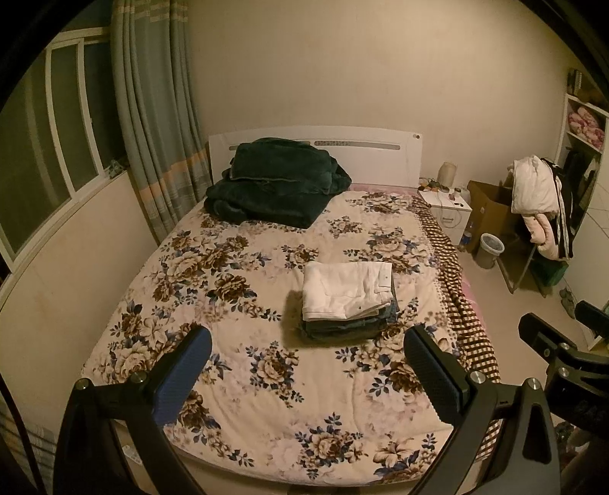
What depth does the camera see the floral bedspread at (266, 365) at (cm)? Just the number.
=> 79.8
Estimate the true distance between the point at (275, 55) and the floral bedspread at (266, 365). Use cm. Just the number.
=> 208.1
Does the camera see the point at (132, 149) at a greater distance than the point at (307, 440)?
=> Yes
What is the depth value of the point at (423, 309) (cm)? Just the number.
=> 93.1
Which one's nearer, the point at (275, 55) or the point at (344, 270)?
=> point at (344, 270)
Of the two, the point at (379, 325) and the point at (360, 404), which is closest to the camera?
=> point at (360, 404)
Give me the direct distance from the point at (307, 440) to the point at (344, 270). Use cm. Just the number.
=> 62.2
Straight-line distance, the point at (132, 149) to the point at (423, 309) (cm)? Just the number.
=> 185.2
